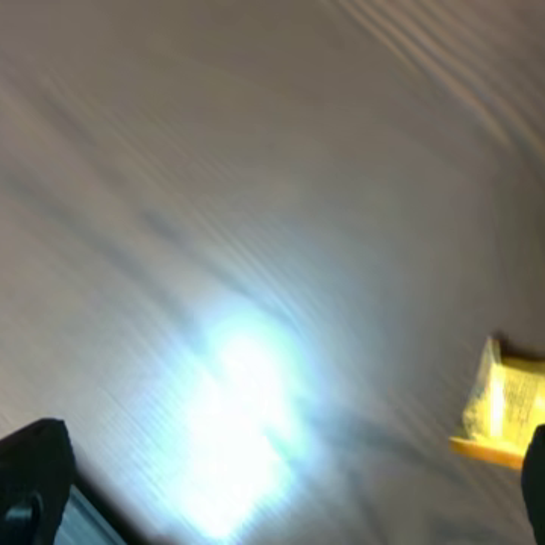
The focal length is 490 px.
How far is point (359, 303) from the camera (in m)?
0.332
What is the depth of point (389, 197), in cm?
32.6
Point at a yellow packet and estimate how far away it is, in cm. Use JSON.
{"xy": [524, 391], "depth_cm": 28.5}
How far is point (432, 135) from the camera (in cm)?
31.9
